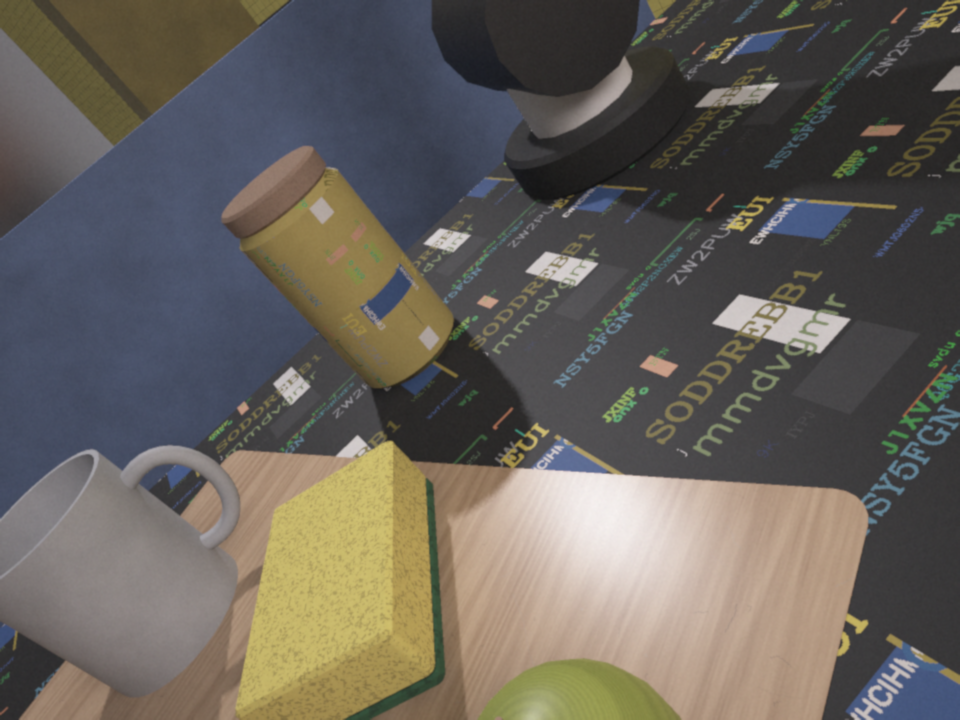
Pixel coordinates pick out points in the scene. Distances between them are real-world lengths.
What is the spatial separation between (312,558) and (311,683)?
0.061m

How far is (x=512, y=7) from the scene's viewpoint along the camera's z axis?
0.453m

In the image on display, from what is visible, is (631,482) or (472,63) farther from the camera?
(472,63)

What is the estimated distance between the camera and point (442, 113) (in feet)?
2.784

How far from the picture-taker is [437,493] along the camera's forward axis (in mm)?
372

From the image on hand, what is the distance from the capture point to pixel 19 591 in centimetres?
34.6

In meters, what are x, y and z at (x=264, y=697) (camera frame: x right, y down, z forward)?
(-0.080, 0.126, 0.281)

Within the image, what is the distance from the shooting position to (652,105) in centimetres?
49.4

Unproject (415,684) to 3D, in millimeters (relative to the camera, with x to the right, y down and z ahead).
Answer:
(-24, 122, 284)

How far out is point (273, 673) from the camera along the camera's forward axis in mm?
287

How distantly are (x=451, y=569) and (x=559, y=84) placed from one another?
31.3 cm

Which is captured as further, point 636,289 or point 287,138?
point 287,138

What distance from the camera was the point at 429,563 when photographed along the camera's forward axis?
1.067 feet

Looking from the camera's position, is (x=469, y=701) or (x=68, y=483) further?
(x=68, y=483)

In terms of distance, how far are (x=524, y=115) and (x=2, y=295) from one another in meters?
0.513

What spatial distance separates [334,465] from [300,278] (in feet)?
0.371

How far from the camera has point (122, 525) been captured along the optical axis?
37.2cm
